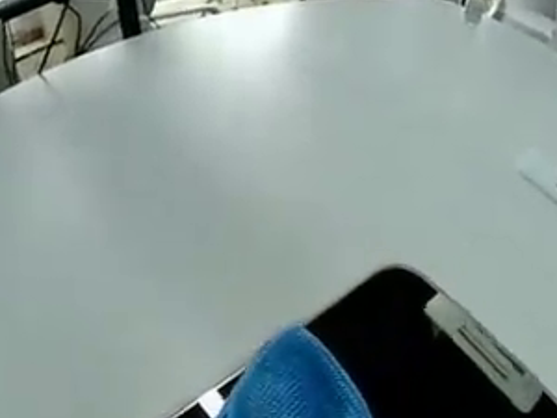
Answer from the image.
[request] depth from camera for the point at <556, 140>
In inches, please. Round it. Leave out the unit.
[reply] 13
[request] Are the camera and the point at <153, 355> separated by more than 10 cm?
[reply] yep
